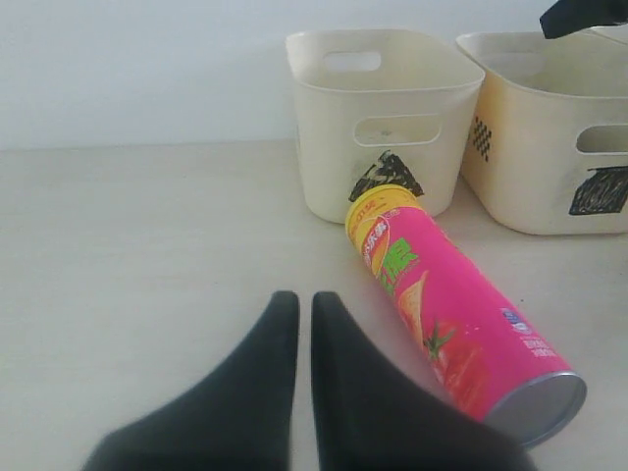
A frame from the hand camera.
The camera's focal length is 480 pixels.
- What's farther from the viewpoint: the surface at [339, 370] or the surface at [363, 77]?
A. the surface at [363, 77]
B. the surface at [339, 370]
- A
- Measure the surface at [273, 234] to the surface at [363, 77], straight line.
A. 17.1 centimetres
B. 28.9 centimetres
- B
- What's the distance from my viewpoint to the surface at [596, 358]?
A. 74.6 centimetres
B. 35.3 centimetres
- B
